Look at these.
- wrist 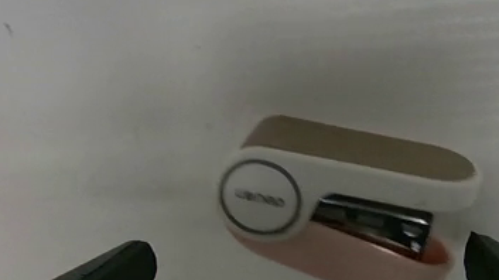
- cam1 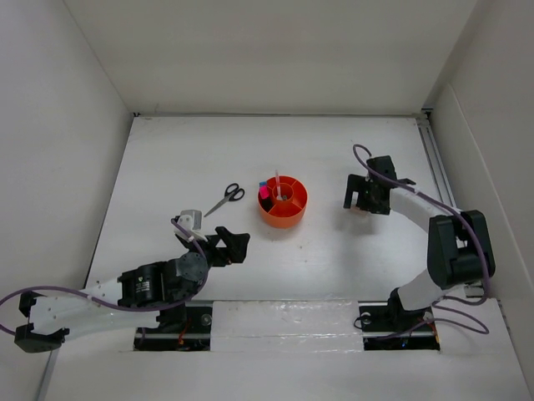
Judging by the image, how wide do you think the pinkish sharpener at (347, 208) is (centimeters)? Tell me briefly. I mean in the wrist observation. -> Roughly 5.5 cm.
